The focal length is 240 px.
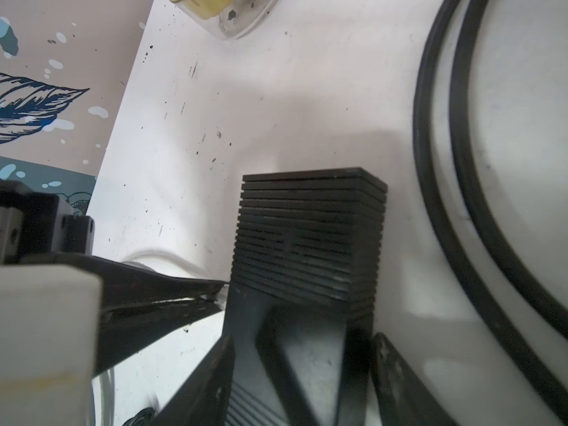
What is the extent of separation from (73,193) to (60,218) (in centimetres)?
45.8

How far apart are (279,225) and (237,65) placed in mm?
155

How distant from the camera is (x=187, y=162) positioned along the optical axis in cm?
22.8

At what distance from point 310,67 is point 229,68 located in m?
0.093

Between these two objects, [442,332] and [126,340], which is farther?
[126,340]

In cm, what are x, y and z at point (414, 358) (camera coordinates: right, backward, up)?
(4.9, -8.6, -5.1)

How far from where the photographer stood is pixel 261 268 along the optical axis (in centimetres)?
10.7

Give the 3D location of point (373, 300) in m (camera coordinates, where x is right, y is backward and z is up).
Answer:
(0.036, -0.092, -0.032)

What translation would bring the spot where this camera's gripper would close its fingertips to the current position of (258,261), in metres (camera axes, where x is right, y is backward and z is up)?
(-0.018, -0.013, 0.029)

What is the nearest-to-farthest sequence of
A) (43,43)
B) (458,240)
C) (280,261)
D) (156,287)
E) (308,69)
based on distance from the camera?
1. (458,240)
2. (280,261)
3. (156,287)
4. (308,69)
5. (43,43)

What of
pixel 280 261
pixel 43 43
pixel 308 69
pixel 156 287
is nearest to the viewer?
pixel 280 261

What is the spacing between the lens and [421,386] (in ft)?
0.213

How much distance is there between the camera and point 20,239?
112 millimetres

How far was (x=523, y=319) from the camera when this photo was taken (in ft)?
0.221

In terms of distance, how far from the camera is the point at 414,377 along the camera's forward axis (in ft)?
0.223

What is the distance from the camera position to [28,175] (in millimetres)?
439

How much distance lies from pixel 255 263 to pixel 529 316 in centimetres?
9.6

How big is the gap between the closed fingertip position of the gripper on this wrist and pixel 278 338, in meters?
0.009

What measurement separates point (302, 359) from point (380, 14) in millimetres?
152

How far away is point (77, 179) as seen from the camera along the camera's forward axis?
48.1 cm

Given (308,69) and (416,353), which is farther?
(308,69)

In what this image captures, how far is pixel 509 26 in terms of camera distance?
0.079 m

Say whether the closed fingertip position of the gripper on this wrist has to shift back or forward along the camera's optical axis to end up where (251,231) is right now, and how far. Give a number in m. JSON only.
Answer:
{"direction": "forward", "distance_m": 0.018}

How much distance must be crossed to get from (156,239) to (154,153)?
0.099 meters

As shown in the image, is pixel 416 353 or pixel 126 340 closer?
pixel 416 353

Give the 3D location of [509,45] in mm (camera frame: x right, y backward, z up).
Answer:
(81, -78, 56)

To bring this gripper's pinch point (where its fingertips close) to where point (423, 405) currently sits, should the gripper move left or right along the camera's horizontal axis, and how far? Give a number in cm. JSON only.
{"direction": "right", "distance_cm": 2.9}
